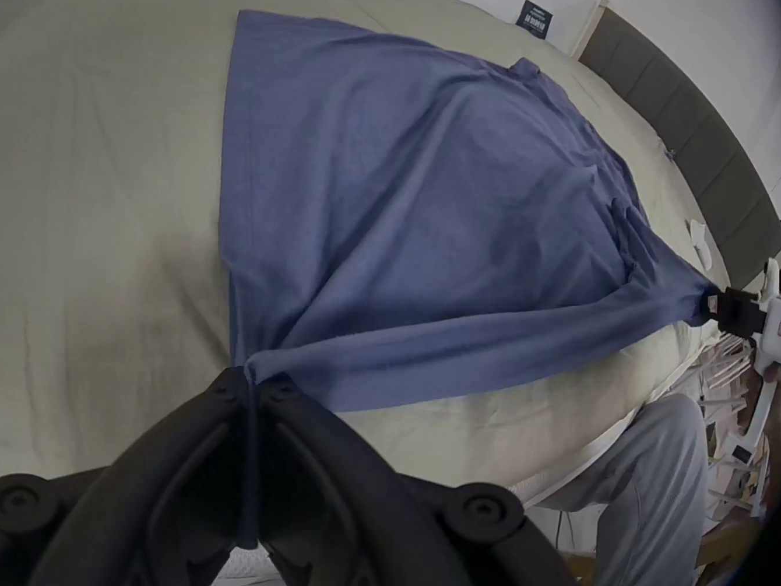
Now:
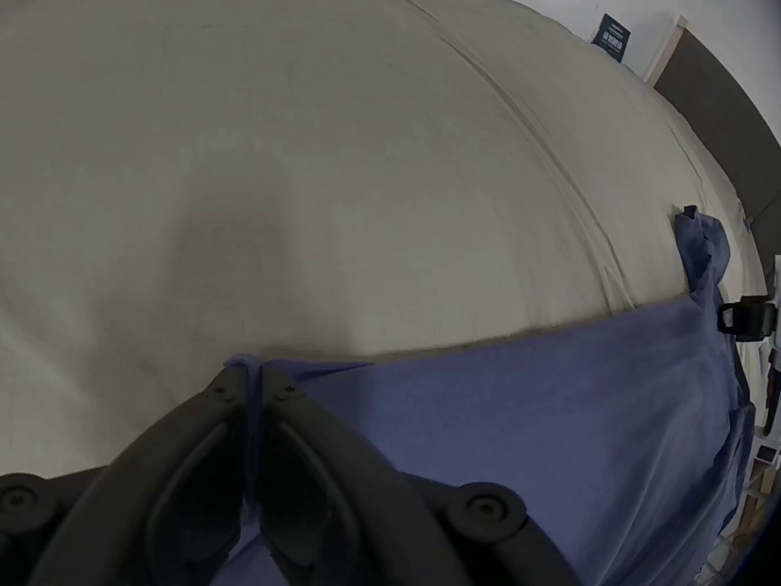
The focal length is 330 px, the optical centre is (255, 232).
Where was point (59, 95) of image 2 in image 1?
[134, 19]
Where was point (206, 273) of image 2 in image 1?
[234, 64]
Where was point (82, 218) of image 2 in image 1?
[170, 53]
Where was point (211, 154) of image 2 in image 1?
[229, 37]
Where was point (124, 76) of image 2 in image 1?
[173, 14]
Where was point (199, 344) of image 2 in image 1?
[234, 80]
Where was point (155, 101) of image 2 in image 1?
[196, 22]
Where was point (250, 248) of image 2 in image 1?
[251, 59]
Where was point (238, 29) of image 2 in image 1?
out of view
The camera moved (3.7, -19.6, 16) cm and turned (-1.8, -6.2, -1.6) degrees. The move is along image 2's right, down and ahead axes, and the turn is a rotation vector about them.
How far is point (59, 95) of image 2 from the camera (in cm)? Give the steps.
Match in image 1: (134, 19)
Lens distortion: too large to triangulate
Depth ≈ 21.4 cm
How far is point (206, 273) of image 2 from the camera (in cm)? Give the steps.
Match in image 1: (234, 64)
Lens distortion: too large to triangulate
Depth ≈ 14.0 cm
